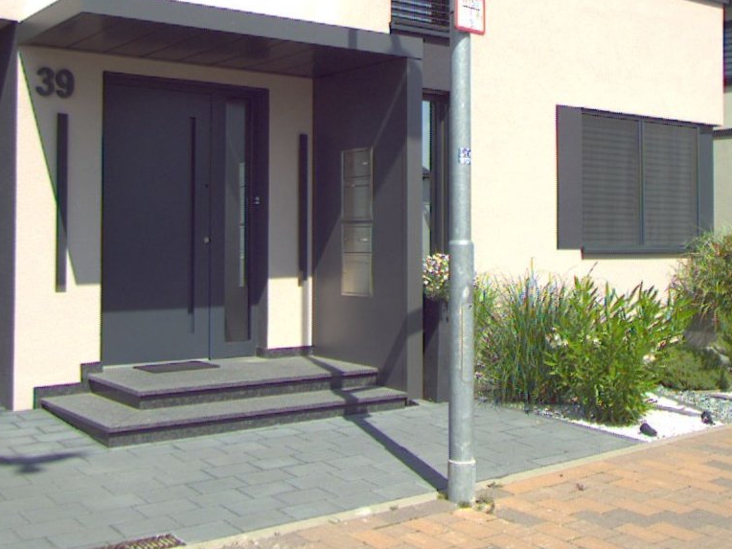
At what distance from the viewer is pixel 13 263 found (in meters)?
6.58

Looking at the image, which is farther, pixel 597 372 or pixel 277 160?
pixel 277 160

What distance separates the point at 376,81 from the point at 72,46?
2.31 m

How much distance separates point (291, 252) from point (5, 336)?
2.49 meters

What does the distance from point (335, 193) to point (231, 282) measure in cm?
175

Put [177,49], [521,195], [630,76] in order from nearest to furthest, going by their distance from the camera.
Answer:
1. [177,49]
2. [521,195]
3. [630,76]

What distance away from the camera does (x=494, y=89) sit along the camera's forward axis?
956 centimetres

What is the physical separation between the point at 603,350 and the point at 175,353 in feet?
10.9

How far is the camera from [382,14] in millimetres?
8589

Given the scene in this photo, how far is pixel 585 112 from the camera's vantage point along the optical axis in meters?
10.5

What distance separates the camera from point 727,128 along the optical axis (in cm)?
1578

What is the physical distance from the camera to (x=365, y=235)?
25.0 ft

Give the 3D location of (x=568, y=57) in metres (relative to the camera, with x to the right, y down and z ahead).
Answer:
(2.17, -2.24, 10.16)

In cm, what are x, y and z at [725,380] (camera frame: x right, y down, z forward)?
(316, 89, 859)

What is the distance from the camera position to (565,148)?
1021cm

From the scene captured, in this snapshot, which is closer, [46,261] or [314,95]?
[46,261]

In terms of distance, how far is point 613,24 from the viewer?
10.7 meters

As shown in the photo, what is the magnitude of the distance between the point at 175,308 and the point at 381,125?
2169 millimetres

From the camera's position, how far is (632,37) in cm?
1089

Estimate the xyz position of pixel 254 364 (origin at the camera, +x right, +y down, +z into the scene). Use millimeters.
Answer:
(-890, 682, 7452)

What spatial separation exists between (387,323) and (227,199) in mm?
2505

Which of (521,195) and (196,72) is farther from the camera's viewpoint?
(521,195)

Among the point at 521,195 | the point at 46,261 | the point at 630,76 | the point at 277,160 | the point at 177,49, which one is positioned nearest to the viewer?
the point at 46,261
